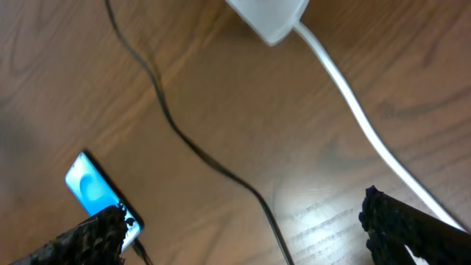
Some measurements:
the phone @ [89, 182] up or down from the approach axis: Down.
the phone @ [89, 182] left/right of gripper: Left.
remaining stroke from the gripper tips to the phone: 234 mm.
